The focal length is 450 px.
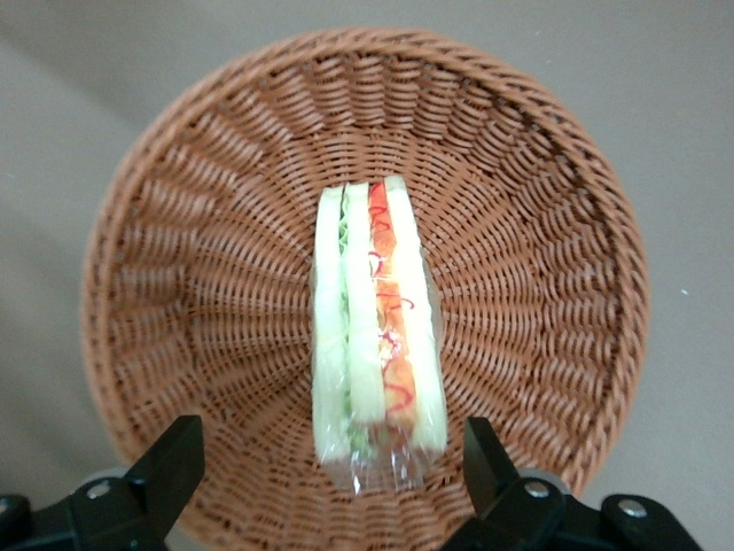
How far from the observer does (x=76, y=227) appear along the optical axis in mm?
273

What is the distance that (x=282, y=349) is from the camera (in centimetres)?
27.0

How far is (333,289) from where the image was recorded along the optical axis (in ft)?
0.663

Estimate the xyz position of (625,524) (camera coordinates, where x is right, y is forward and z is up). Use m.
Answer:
(0.053, 0.091, -0.050)

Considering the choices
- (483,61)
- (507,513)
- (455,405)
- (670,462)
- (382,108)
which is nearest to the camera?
(507,513)

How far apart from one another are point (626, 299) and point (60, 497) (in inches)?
14.15

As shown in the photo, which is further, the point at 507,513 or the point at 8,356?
the point at 8,356

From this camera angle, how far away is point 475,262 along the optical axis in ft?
0.893

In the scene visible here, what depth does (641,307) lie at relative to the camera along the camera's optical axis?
9.24 inches

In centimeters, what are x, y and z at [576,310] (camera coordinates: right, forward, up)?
(12.1, 26.1, -1.7)

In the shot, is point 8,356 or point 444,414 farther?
point 8,356

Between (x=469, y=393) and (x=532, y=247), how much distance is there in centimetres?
9.8

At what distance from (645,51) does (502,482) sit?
0.993 feet

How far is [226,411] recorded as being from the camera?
0.270m

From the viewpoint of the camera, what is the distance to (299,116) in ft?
0.831

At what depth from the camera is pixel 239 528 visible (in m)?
0.239

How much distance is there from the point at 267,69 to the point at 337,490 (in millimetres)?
241

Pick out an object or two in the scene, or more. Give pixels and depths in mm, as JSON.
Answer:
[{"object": "basket", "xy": [208, 288], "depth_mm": 268}]
